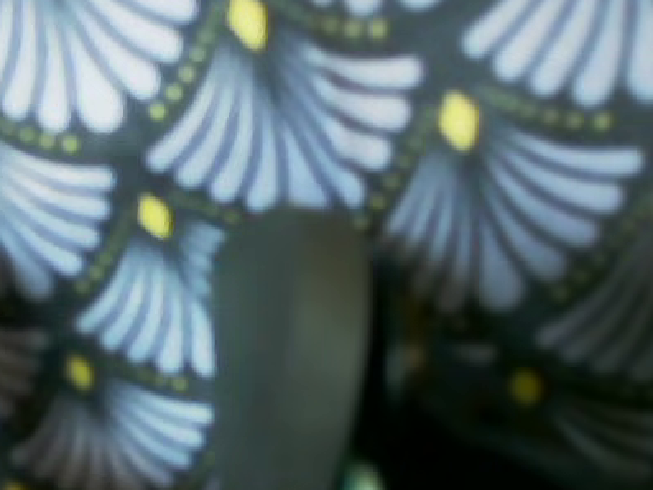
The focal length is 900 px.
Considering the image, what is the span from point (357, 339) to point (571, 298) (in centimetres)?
4.0

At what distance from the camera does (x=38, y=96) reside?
102 mm

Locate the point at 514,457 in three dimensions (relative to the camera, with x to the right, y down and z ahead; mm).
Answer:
(15, 18, 80)

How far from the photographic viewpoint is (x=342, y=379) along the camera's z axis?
3.35 inches

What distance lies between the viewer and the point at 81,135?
0.344ft

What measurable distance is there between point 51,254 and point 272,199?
0.095 feet

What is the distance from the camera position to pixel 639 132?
0.108 m

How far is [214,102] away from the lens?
4.09 inches

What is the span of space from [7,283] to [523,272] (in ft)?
0.209

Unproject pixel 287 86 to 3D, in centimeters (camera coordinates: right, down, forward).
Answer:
(-0.5, -1.7, 10.3)

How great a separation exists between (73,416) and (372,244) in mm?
49

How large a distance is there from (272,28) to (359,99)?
0.041 ft

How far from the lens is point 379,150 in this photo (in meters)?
0.107

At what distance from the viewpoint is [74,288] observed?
114 mm

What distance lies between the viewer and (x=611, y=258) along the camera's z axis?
11.5 cm

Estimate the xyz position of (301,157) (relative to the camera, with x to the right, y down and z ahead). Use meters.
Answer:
(-0.003, -0.010, 0.107)

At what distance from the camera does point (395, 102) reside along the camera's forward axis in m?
0.105

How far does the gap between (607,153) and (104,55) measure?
5.6 centimetres
